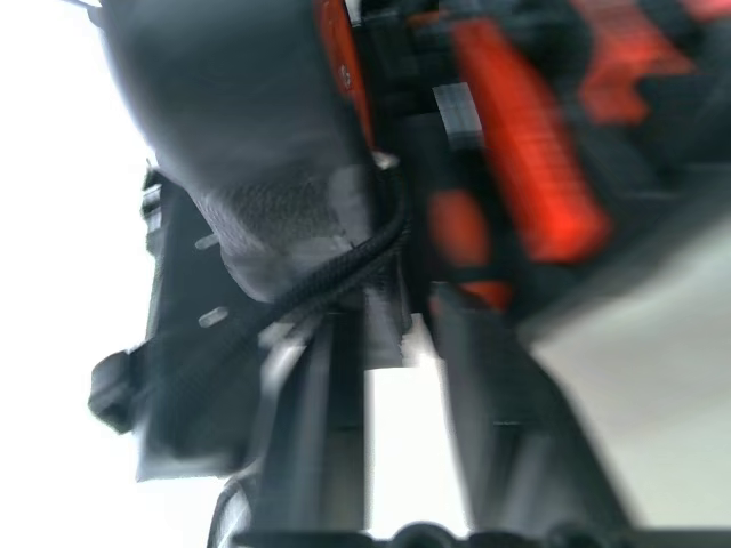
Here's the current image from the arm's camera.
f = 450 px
How far do you reckon the spot at (x=162, y=62) is from the spot at (x=296, y=405), in meters? Roughly is fine. Leave out the unit.
0.06
Say whether the spot at (x=115, y=367) is located less than 0.05 m from the camera that shot this. (yes/no)
no
From the camera, how far is the spot at (x=587, y=469), in meters? Roughly is fine. Leave out the unit.
0.06
